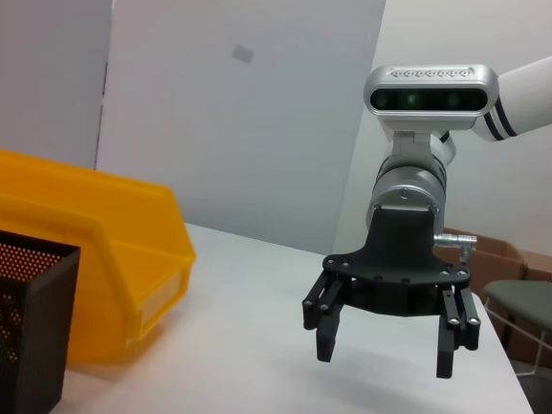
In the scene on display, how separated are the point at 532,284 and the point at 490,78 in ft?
6.507

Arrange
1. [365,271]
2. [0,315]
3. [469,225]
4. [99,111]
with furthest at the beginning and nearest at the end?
[469,225], [99,111], [365,271], [0,315]

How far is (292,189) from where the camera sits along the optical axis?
95.0 centimetres

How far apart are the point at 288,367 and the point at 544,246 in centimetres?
262.3

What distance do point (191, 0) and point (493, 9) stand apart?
2.053 m

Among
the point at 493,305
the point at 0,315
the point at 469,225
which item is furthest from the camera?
the point at 469,225

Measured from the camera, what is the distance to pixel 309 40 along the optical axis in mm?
902

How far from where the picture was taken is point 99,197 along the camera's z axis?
54.3cm

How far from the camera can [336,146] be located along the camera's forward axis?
0.940 meters

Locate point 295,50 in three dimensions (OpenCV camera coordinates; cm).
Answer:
(2.9, -24.2, 90.3)

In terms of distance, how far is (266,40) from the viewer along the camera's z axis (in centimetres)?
89.7

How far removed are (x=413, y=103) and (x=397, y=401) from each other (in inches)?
9.52

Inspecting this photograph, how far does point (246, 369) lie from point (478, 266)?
2199 mm

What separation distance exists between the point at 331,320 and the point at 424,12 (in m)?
2.451

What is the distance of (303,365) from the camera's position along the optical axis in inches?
20.12

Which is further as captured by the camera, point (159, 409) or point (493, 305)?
point (493, 305)

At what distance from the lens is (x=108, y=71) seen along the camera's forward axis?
0.887 meters

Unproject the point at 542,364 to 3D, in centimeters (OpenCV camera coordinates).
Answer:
(115.4, 68.4, 253.0)

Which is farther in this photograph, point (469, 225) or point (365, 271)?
point (469, 225)

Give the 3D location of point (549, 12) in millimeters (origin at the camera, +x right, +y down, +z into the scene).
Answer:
(1177, -837, 2535)

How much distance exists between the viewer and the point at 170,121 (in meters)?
0.911

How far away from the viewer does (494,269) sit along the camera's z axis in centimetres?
248.9

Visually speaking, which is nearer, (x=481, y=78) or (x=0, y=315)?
(x=0, y=315)
